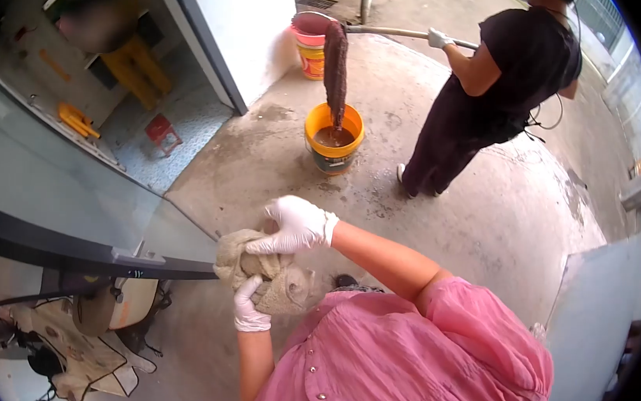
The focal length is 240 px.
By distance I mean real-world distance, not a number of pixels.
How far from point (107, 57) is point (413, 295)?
7.278 ft

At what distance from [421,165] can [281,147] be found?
2.945 feet

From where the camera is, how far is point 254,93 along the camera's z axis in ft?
5.319

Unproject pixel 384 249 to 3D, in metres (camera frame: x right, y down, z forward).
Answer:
(0.090, 0.069, 0.326)

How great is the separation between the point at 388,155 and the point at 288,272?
1380 millimetres

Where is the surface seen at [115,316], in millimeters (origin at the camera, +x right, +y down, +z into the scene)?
(-958, 568, 722)

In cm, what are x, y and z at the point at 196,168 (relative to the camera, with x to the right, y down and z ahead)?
(-88.5, -22.7, 154.8)

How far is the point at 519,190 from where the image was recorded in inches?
56.32

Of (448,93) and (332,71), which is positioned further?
(332,71)

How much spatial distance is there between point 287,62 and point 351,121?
90.1cm

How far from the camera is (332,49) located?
694 mm

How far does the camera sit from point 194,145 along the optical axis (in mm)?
1574

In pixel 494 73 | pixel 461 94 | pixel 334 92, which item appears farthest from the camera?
pixel 334 92

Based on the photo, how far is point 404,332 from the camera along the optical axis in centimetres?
23.1

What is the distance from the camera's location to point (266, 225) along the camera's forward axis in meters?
0.405

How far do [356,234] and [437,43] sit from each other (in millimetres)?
768

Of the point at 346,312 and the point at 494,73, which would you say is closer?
the point at 346,312

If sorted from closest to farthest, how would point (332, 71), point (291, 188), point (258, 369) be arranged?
point (258, 369) < point (332, 71) < point (291, 188)

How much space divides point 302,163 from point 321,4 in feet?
7.550

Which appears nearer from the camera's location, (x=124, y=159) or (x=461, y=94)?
(x=461, y=94)

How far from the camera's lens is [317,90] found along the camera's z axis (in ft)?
5.768

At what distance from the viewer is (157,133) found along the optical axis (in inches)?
55.86

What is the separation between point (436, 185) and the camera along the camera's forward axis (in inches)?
53.46
